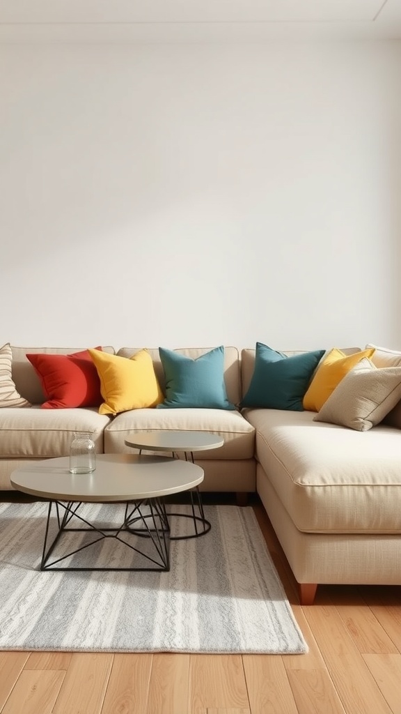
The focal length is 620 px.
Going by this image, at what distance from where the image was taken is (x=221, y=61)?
450 cm

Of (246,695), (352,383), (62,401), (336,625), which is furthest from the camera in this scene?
(62,401)

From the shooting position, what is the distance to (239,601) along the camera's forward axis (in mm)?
2230

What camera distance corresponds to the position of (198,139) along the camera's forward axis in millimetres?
4523

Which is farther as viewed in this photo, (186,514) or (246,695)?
(186,514)

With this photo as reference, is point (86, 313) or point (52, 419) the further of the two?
point (86, 313)

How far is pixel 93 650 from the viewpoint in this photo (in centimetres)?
188

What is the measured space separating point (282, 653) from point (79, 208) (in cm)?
349

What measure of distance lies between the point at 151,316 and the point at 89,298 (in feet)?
1.54

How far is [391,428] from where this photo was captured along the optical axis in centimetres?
309

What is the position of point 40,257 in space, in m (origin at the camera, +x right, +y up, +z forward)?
(-1.17, 0.73, 4.52)

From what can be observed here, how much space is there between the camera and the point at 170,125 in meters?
4.52

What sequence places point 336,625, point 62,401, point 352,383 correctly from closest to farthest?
point 336,625
point 352,383
point 62,401

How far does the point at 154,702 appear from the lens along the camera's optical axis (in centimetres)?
164

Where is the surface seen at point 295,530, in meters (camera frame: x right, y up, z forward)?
(0.35, -0.63, 2.26)

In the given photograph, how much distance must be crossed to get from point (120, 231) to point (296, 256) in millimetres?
1300

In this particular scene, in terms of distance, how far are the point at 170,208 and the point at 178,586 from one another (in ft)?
9.61

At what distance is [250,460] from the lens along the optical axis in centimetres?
348

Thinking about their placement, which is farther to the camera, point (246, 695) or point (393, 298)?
point (393, 298)

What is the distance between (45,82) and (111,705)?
13.8 ft

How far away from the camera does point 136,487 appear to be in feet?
7.52

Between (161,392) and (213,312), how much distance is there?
0.79 m

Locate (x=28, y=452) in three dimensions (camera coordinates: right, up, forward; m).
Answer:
(-0.95, -0.53, 3.41)
